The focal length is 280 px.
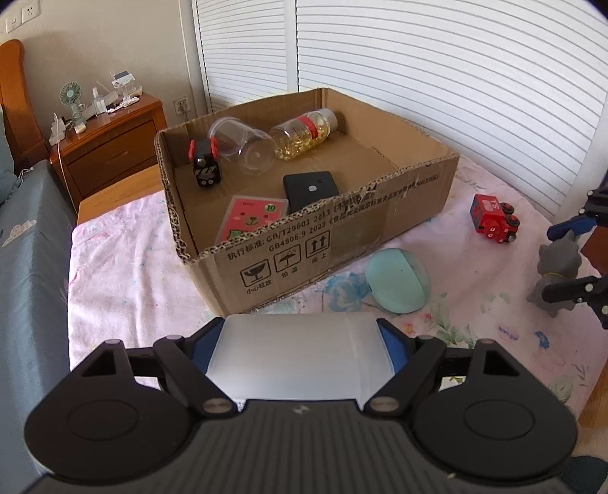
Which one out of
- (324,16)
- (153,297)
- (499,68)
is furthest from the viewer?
(324,16)

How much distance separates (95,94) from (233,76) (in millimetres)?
603

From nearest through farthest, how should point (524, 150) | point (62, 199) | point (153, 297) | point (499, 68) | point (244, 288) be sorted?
1. point (244, 288)
2. point (153, 297)
3. point (499, 68)
4. point (524, 150)
5. point (62, 199)

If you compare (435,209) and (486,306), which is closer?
(486,306)

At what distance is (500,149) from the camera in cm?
40.8

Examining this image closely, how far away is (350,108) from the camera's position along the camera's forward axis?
1.109 feet

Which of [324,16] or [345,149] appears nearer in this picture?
[345,149]

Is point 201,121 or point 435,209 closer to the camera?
point 435,209

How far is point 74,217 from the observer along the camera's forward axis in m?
0.796

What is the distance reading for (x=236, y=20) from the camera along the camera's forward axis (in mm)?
764

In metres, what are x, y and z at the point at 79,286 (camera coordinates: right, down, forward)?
(-0.234, 0.033, 0.232)

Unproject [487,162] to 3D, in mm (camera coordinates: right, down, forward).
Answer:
(371, -183, 447)

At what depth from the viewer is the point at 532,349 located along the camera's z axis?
0.171 metres

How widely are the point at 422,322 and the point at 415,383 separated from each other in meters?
0.149

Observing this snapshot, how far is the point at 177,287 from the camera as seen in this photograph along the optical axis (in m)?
0.232

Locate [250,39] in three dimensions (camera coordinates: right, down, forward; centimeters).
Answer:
(-17.5, -76.8, 77.9)

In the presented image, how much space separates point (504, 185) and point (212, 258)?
15.24 inches

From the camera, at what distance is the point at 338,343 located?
0.398 feet

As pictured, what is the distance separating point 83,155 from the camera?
2.436ft

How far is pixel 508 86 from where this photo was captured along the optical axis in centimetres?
32.3

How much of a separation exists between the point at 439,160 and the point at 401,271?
10.0 centimetres

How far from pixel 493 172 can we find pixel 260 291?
20.24 inches

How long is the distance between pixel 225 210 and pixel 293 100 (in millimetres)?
209
